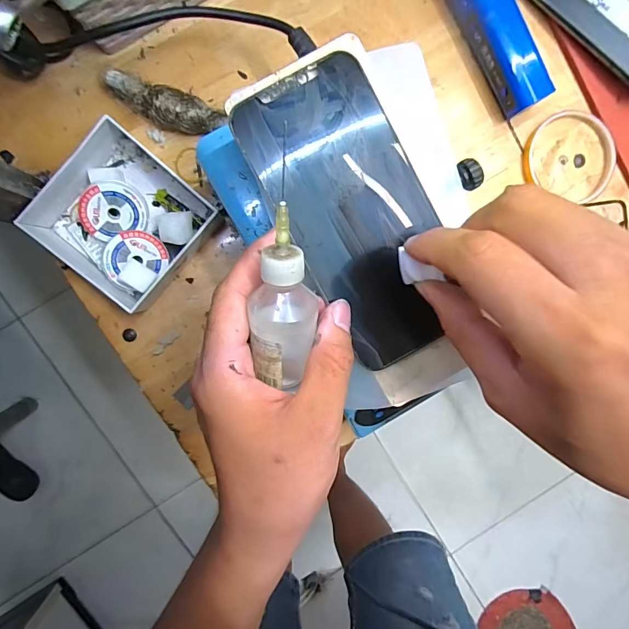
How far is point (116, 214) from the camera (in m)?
0.288
